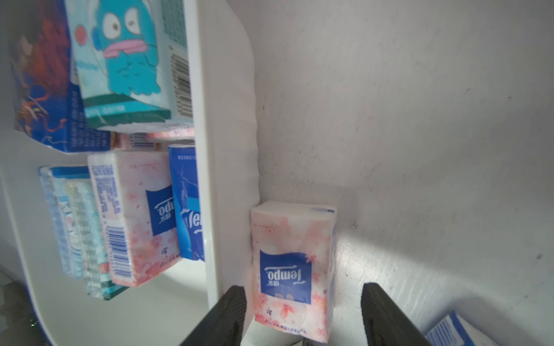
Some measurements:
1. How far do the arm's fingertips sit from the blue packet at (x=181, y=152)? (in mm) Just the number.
94
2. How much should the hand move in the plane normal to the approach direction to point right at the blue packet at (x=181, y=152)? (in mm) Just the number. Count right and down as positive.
(-65, -50)
